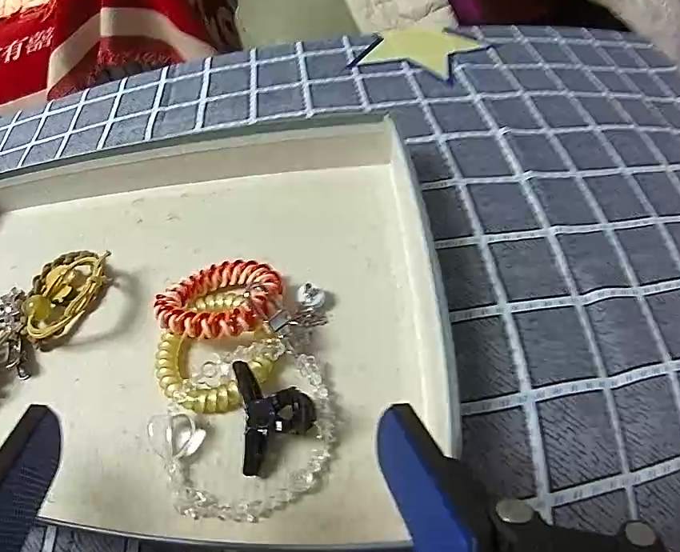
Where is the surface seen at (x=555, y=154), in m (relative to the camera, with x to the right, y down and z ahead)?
(0.139, -0.074, 0.284)

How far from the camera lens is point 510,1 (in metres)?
0.544

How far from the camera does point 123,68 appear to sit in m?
0.778

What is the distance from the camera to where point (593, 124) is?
30.2 centimetres

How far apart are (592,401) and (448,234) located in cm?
10.9

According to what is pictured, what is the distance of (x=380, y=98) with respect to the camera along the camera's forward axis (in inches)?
13.05

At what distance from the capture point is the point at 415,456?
10.1 cm

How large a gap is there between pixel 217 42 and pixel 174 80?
0.549 m

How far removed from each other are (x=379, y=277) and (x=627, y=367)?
127 millimetres

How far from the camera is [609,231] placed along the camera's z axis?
0.243m

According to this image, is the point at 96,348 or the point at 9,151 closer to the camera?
the point at 96,348

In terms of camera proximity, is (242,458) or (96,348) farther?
(96,348)

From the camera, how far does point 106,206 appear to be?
0.280m

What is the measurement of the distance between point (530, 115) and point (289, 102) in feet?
0.562

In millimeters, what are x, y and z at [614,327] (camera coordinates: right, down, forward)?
(132, 23, 206)

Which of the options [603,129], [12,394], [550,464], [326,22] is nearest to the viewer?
[550,464]

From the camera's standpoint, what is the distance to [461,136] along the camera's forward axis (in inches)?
11.75

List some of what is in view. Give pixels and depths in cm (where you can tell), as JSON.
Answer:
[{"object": "red-orange coil", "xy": [219, 294], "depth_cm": 22.0}, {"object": "clear bead bracelet", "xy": [255, 498]}, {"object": "yellow cord tie", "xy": [71, 298]}, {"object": "yellow coil", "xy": [187, 378], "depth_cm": 19.9}, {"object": "grey-blue checked cloth", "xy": [631, 298], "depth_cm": 21.6}, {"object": "cream tray", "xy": [423, 298]}]
